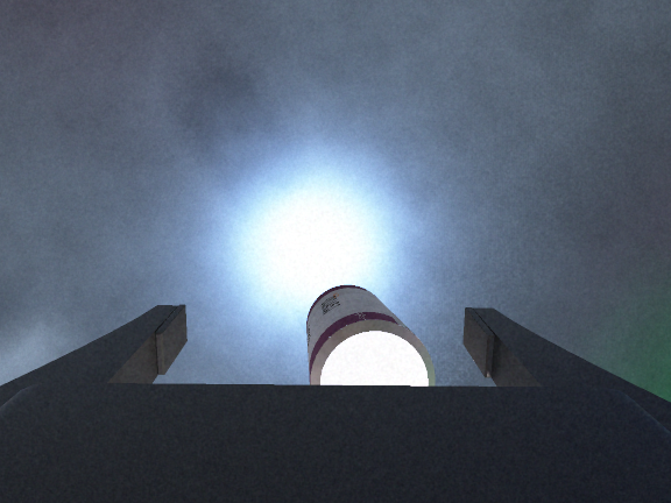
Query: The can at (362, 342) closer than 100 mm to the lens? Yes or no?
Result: No
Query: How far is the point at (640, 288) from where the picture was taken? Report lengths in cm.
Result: 37.0
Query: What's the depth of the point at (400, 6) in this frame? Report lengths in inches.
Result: 13.8
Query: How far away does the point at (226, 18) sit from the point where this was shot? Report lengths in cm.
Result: 34.3
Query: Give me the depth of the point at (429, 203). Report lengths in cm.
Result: 35.8
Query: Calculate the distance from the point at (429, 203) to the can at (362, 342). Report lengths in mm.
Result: 159
